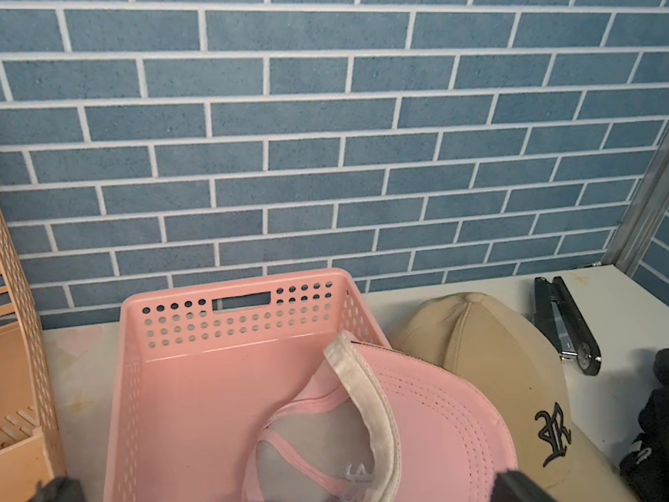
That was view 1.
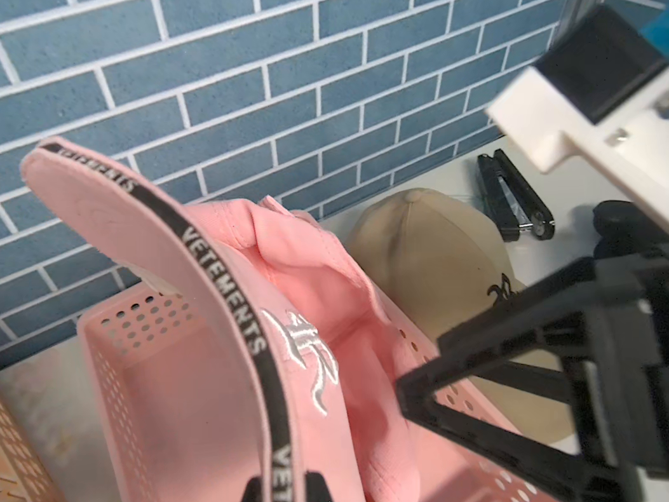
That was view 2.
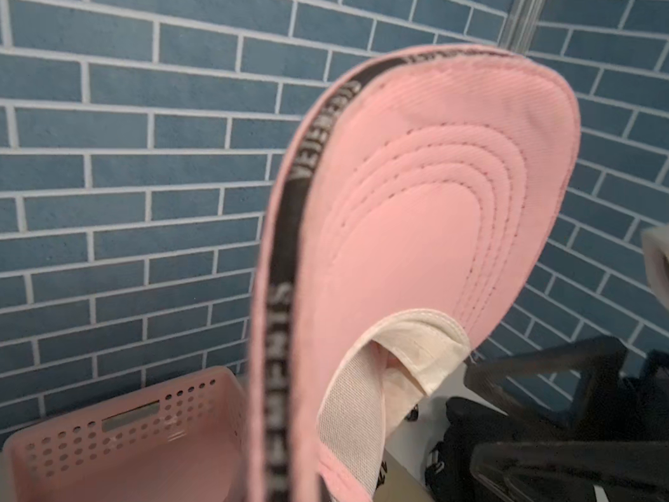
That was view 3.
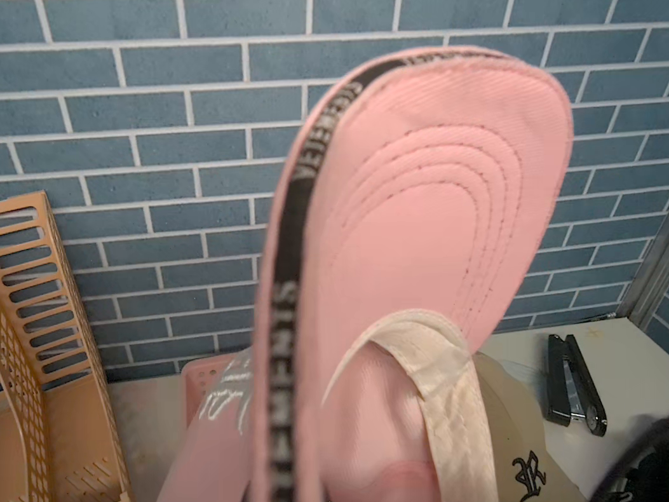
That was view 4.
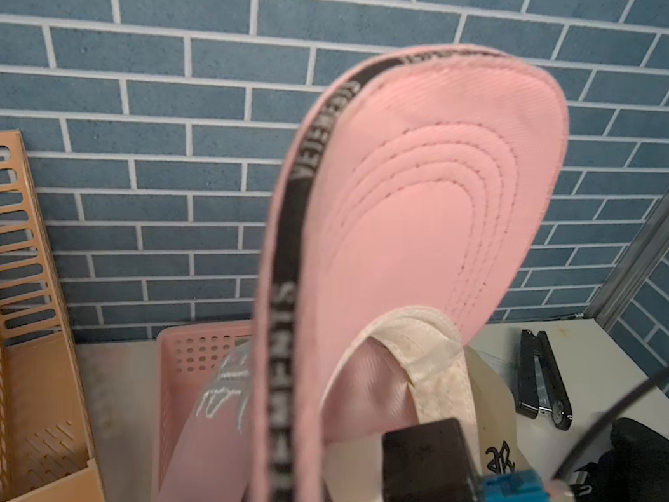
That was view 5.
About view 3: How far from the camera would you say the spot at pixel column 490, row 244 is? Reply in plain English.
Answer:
Its depth is about 14.5 cm.
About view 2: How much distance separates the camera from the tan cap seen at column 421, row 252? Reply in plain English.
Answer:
Maybe 39.1 cm.
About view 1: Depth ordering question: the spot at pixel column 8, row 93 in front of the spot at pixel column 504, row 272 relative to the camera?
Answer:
yes
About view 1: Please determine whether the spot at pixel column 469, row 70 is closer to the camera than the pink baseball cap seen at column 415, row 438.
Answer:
no
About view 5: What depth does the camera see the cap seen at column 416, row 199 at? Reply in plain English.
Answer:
11.6 cm.
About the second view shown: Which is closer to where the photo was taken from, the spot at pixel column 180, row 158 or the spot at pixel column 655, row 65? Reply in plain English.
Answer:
The spot at pixel column 655, row 65, by the look of it.
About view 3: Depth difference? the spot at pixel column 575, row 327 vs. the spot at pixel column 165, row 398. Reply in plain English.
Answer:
21.7 cm.
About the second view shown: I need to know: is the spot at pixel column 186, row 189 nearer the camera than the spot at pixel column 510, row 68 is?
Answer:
yes
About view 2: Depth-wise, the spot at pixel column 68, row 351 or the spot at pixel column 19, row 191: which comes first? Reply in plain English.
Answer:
The spot at pixel column 19, row 191, it seems.
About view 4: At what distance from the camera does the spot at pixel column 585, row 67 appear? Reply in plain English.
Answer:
Close to 53.0 cm.
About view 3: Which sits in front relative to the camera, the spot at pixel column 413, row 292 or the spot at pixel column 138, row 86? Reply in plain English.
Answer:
The spot at pixel column 413, row 292 is the nearer one.
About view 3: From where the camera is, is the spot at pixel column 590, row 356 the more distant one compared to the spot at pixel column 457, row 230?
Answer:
yes
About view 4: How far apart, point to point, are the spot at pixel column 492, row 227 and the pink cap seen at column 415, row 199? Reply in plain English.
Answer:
Straight line: 3.8 cm.
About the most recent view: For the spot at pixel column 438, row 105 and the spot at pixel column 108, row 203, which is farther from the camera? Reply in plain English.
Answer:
The spot at pixel column 108, row 203 is the more distant one.
